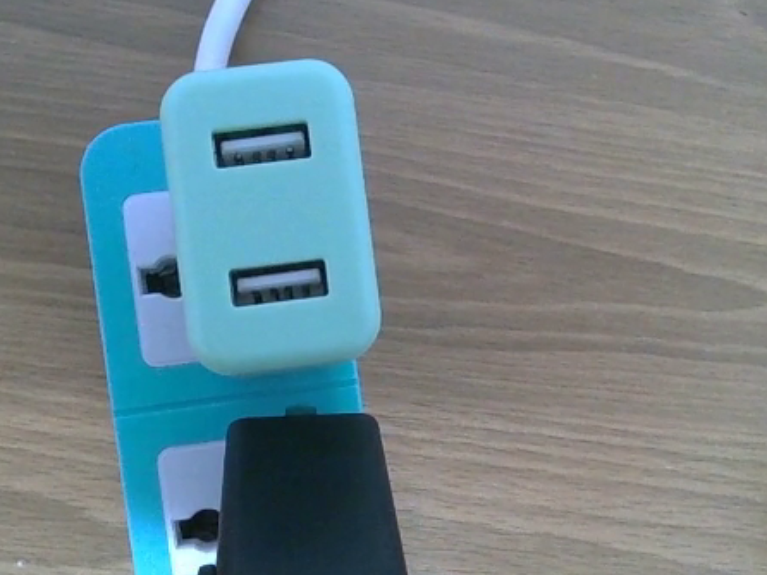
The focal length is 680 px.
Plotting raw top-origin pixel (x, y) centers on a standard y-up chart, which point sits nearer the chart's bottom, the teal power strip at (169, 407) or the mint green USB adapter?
the mint green USB adapter
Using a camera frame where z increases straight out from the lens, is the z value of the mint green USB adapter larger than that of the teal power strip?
no
